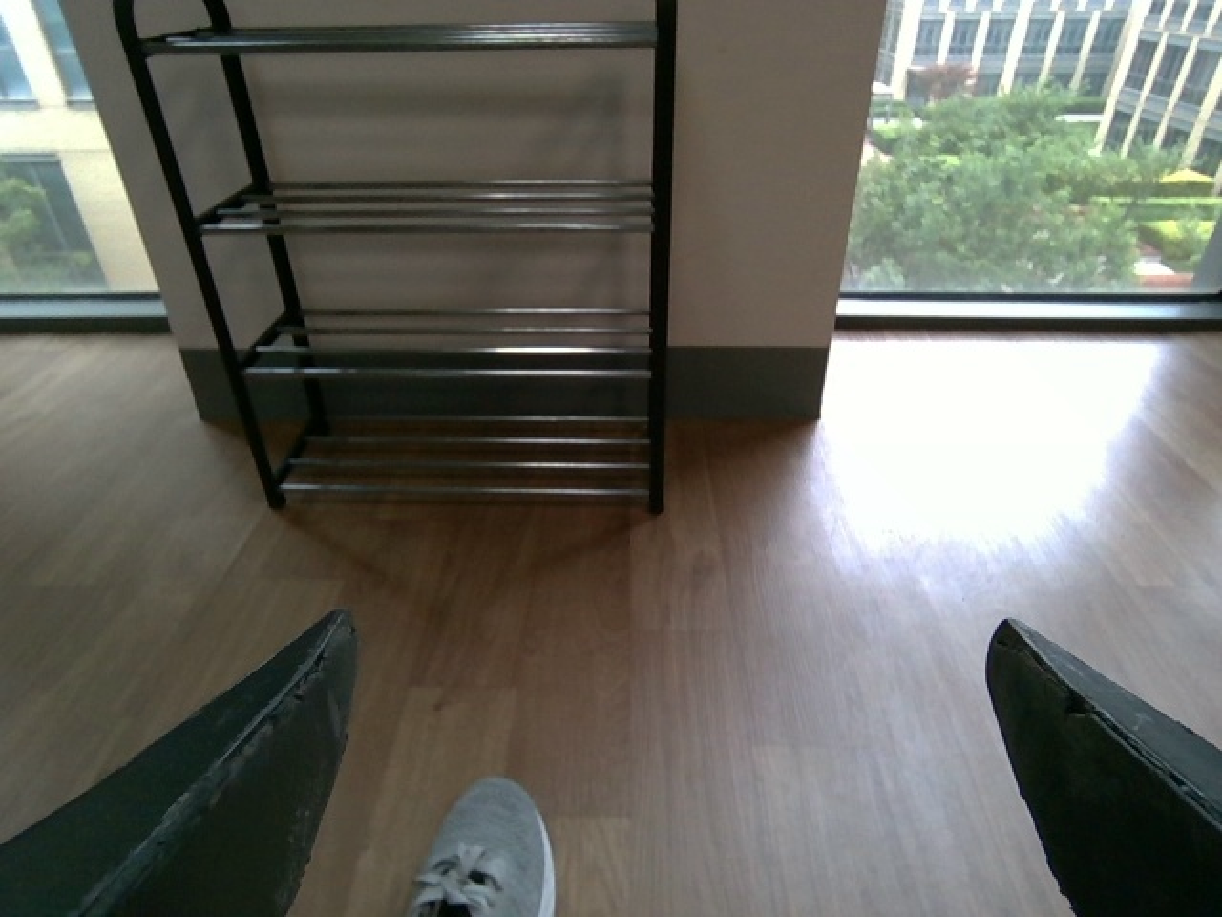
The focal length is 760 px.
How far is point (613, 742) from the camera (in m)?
0.666
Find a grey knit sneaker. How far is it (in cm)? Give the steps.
Position in the image: (489, 868)
Edges: (432, 847), (548, 847)
Span in pixels = 548 - 432 = 116 px
Real span ≈ 8.4 cm
Depth = focal length * real span / span in pixels = 760 * 8.4 / 116 = 55.0 cm
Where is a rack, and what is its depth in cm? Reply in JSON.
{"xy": [566, 449], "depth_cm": 107.3}
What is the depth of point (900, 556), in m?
0.868
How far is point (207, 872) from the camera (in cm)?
6.8
